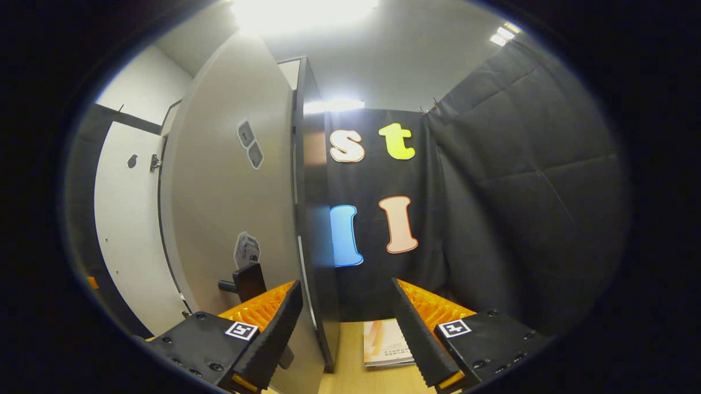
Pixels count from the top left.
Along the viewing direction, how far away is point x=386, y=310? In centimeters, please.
Maybe 76.9 centimeters.
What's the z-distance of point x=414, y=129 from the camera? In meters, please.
It's about 1.079 meters away.
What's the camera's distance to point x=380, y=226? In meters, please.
About 0.875 meters.
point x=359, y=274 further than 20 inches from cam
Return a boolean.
True
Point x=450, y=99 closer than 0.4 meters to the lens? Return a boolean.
False
